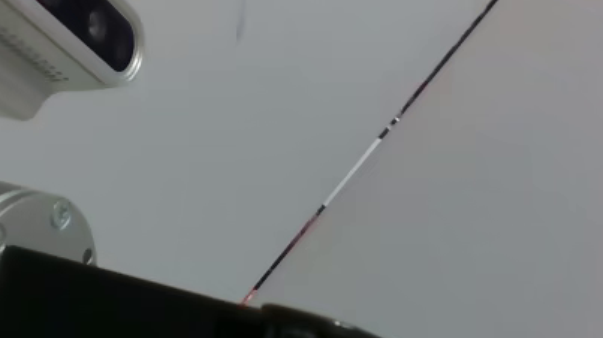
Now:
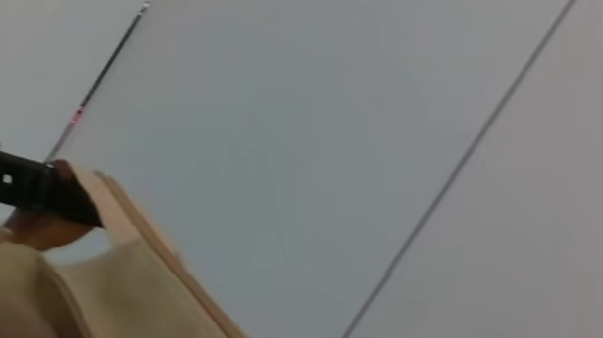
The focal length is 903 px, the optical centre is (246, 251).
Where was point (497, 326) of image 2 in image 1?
out of view
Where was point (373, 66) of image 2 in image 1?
[583, 321]
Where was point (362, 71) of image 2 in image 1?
[569, 324]
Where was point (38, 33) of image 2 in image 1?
[214, 234]
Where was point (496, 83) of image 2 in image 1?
out of view
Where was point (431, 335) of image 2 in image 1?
out of view
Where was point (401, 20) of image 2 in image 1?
out of view
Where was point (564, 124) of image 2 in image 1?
out of view
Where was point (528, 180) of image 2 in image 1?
out of view
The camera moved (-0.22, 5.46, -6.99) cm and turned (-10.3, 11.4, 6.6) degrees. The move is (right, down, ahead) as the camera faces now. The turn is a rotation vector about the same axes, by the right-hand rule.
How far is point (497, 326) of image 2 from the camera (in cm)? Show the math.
Match in image 1: out of view, so can't triangulate
Depth by eye ≈ 50.5 cm
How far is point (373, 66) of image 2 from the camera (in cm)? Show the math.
Match in image 1: (583, 321)
Lens distortion: small
With the camera's turn undone = (583, 321) rotated by (10.3, -11.4, -6.6) degrees = (388, 131)
Parallax in y = 131 - 66 = 65 px
Pixels from centre = 131 - 251 = -120 px
Depth = (focal length × move down - pixels from centre × move ahead) / parallax = (903 × 5.46 - (-120) × (-6.99)) / 65 = (4930.38 - 838.8) / 65 = 4091.58 / 65 = 62.9 cm
